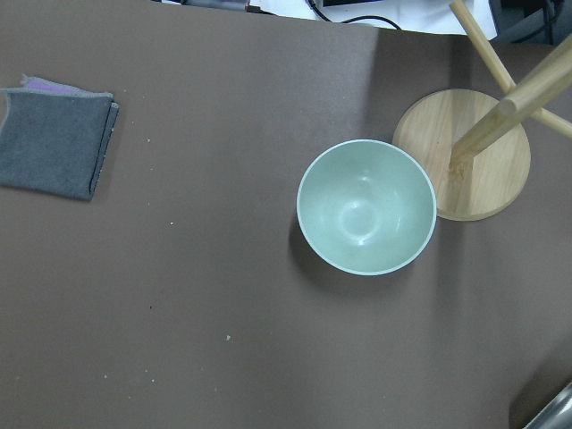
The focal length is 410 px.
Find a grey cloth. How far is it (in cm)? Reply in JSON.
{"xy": [56, 144], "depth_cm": 46.8}
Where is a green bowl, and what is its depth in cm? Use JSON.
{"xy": [366, 206], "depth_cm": 44.1}
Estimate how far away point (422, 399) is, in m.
0.414
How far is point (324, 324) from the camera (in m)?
0.431
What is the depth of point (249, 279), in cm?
44.2
